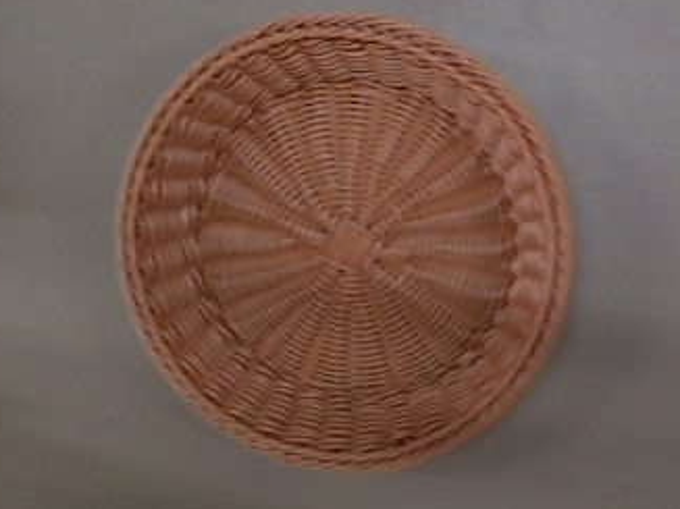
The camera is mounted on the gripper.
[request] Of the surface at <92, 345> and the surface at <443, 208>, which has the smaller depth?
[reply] surface at <443, 208>
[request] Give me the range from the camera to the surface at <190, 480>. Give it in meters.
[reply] 0.623
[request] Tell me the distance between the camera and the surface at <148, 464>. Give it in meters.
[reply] 0.629
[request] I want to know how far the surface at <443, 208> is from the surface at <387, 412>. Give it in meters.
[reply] 0.146
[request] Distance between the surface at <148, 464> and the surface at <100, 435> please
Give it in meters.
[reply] 0.042
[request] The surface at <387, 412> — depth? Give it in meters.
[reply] 0.556
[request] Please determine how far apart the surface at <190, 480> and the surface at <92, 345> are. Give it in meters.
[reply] 0.123
